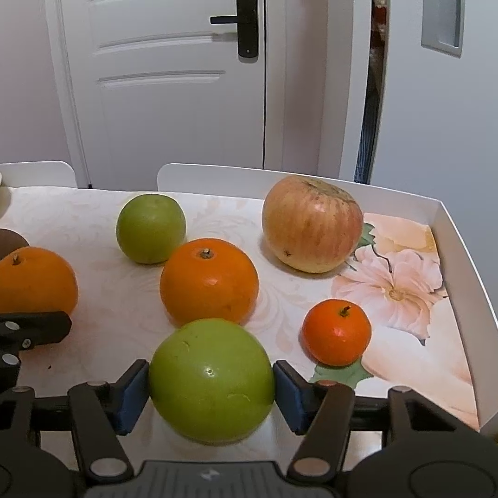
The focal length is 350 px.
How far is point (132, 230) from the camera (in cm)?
23.7
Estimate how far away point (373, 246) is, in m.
0.264
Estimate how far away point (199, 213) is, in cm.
30.8
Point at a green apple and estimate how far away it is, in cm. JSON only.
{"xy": [210, 373], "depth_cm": 11.6}
